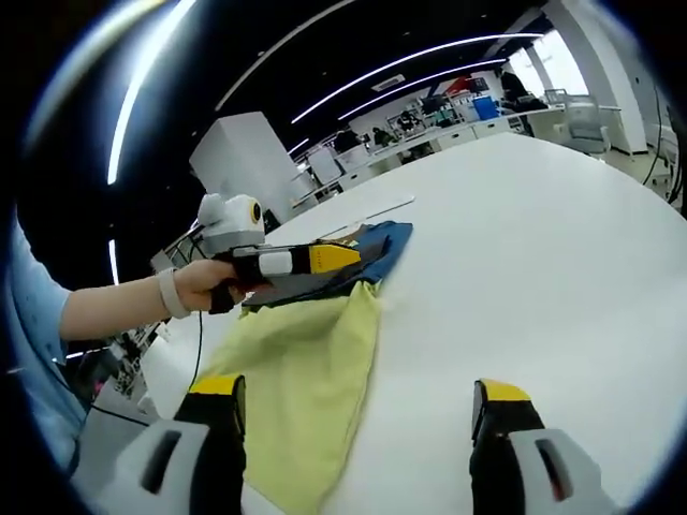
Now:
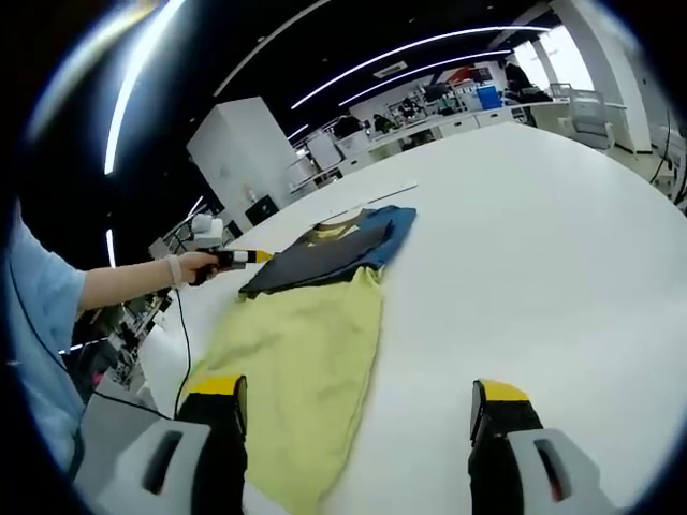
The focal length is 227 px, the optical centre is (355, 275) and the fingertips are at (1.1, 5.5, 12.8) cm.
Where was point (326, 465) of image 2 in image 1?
[325, 469]
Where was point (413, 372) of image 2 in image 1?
[409, 379]
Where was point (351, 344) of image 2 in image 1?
[349, 354]
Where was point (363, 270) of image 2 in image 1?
[361, 285]
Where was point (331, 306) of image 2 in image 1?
[330, 318]
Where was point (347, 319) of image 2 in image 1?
[345, 330]
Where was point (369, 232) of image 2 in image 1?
[368, 247]
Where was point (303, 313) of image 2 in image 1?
[303, 326]
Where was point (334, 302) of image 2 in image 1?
[333, 314]
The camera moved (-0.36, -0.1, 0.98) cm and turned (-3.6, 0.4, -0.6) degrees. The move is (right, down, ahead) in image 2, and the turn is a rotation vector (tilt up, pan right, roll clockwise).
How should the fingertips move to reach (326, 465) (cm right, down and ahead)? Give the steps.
Match in image 1: (325, 469)
Lens distortion: too large to triangulate
Depth: about 10.7 cm
Right of the camera: about -1.9 cm
Down from the camera: about 12.3 cm
Offset = (right, down, depth) - fingertips = (-1.9, 12.3, 10.7) - (1.1, 5.5, 12.8) = (-3.0, 6.8, -2.1) cm
Would closing now pinch that exact spot? no
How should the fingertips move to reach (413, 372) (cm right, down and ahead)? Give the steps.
Match in image 1: (409, 379)
Lens distortion: small
With the camera's turn undone = (409, 379) rotated by (3.6, -0.4, 0.6) degrees = (405, 363)
Disparity in y = 363 - 372 = -9 px, too small to triangulate
Depth: about 14.1 cm
Right of the camera: about 4.0 cm
Down from the camera: about 6.6 cm
Offset = (right, down, depth) - fingertips = (4.0, 6.6, 14.1) - (1.1, 5.5, 12.8) = (2.9, 1.1, 1.3) cm
Would closing now pinch that exact spot? maybe
